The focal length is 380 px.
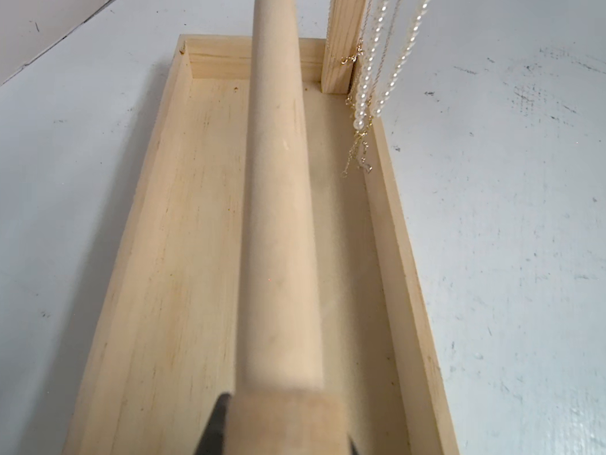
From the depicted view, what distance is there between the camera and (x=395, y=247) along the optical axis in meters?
0.211

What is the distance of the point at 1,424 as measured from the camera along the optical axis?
0.590ft

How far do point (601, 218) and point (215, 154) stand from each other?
269 mm

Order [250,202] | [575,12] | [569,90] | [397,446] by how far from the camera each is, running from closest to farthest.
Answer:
[250,202] → [397,446] → [569,90] → [575,12]

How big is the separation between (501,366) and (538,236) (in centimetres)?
9.3

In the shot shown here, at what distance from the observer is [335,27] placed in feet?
0.906

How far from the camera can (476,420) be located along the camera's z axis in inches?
8.06

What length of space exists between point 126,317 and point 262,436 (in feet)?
0.518

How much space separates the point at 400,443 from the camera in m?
0.188

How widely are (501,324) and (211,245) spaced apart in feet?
0.565

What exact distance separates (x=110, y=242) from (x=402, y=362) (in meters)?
0.179

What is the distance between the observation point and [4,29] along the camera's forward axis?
0.317 m

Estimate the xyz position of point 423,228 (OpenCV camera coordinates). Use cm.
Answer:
(7.8, -0.1, 26.3)

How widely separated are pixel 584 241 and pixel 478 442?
0.149 metres

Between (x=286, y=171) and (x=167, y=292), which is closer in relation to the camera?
(x=286, y=171)

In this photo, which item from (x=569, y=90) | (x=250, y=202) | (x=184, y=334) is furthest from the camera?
(x=569, y=90)

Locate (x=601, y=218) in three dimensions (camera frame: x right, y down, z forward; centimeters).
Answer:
(20.2, -0.8, 28.2)

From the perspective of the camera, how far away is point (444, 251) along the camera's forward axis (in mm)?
255

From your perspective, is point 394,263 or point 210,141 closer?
point 394,263

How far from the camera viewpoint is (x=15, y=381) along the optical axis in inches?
7.45

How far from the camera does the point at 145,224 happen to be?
0.694 ft

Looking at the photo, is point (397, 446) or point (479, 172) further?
point (479, 172)

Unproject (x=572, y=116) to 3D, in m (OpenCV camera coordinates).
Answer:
(0.226, -0.090, 0.339)
